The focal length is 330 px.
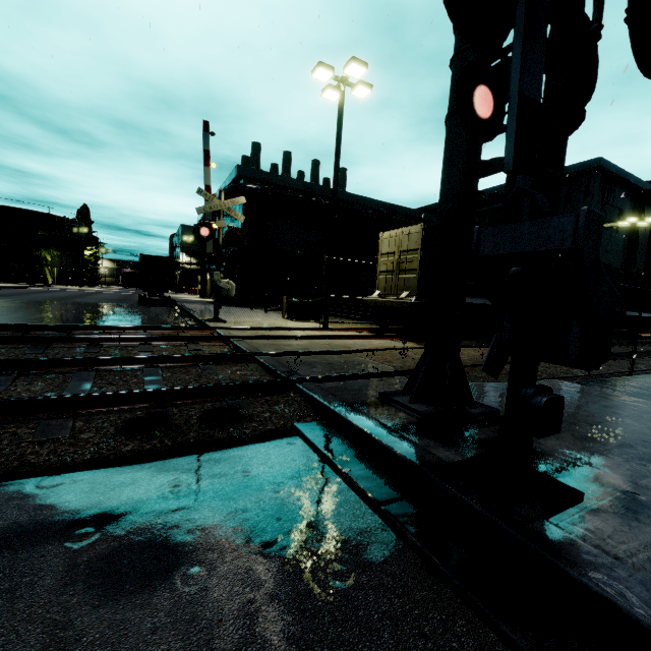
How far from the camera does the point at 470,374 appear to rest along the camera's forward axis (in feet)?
20.3

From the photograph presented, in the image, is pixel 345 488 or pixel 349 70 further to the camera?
pixel 349 70

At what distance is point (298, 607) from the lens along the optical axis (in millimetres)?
1683

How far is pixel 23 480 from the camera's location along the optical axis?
101 inches

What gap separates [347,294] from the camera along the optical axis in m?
30.6

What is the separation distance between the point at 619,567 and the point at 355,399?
9.50ft

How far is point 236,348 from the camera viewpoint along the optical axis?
8.02m

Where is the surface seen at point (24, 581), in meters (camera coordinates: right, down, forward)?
(-1.59, 1.35, 1.72)

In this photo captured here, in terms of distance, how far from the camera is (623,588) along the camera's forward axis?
159cm

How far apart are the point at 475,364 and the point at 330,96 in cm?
1278

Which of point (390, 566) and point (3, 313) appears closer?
point (390, 566)

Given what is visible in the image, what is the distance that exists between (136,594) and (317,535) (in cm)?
106

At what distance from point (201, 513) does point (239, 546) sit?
448 mm

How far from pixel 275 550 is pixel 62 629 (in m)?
1.05

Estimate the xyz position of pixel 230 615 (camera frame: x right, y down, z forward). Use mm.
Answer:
(-472, 1442, 1616)

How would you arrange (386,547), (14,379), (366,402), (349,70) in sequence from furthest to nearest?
1. (349,70)
2. (14,379)
3. (366,402)
4. (386,547)

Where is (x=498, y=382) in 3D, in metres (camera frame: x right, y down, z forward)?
(3.15, 1.04, 5.91)

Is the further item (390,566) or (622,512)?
(622,512)

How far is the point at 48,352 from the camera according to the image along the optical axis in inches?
259

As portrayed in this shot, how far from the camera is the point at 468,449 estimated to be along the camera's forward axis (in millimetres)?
3084

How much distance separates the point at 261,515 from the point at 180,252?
78.9m

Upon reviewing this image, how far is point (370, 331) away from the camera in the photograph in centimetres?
1363

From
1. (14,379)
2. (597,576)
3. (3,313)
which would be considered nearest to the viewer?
(597,576)
